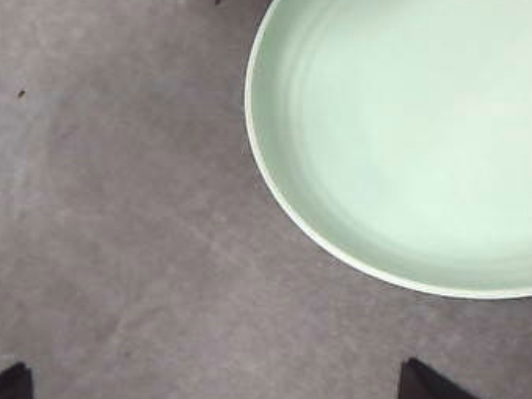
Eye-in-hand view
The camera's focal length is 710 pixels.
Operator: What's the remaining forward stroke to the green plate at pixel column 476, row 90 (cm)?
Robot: 21.3 cm
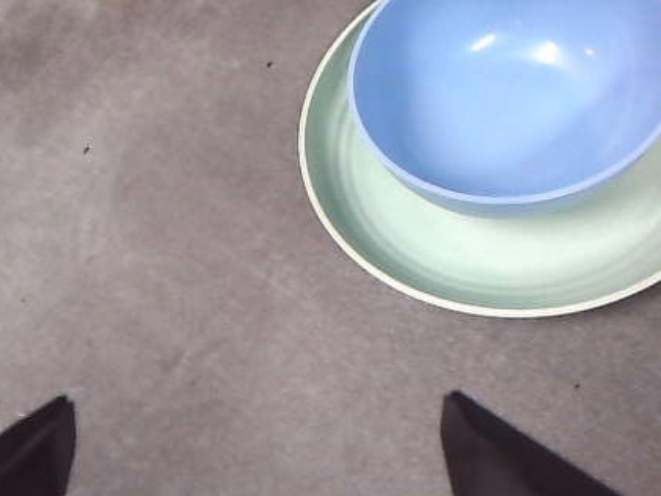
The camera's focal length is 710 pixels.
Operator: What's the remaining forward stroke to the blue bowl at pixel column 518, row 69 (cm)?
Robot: 27.1 cm
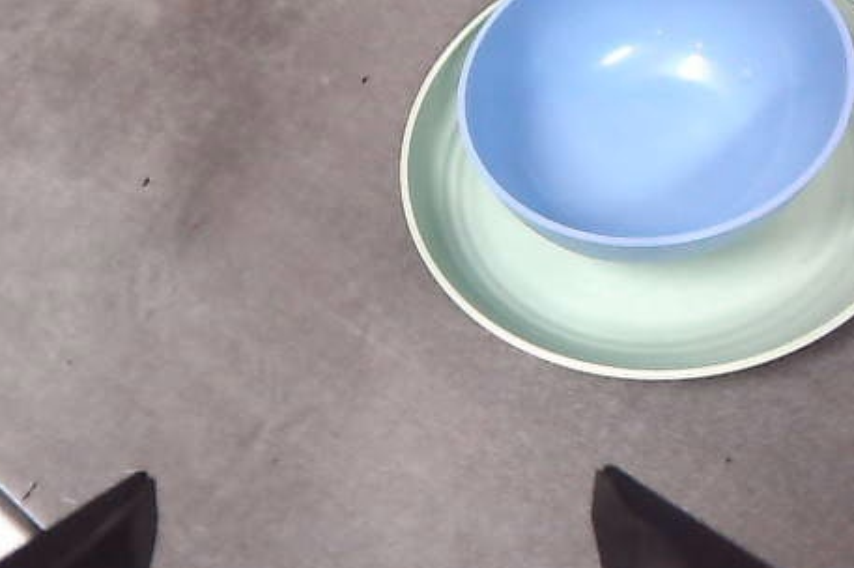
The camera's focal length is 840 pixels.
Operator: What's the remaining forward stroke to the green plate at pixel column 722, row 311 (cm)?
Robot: 19.3 cm
